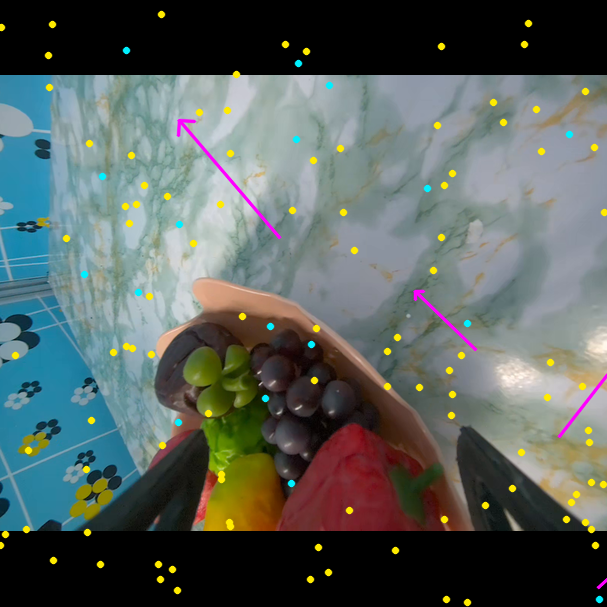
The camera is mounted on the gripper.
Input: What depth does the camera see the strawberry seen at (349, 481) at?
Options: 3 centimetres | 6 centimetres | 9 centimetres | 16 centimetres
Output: 9 centimetres
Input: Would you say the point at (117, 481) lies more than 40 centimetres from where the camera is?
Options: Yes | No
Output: Yes
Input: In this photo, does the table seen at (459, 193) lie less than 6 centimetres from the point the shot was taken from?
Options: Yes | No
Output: No
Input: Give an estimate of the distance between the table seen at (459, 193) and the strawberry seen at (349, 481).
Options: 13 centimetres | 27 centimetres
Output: 13 centimetres
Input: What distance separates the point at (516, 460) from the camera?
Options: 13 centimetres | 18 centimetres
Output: 13 centimetres
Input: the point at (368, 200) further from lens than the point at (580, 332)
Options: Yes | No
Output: Yes
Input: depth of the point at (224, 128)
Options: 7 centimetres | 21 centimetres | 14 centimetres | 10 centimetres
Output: 21 centimetres
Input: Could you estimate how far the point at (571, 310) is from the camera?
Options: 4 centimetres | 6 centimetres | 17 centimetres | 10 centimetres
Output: 10 centimetres
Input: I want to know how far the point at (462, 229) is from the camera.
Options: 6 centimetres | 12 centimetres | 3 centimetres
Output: 12 centimetres
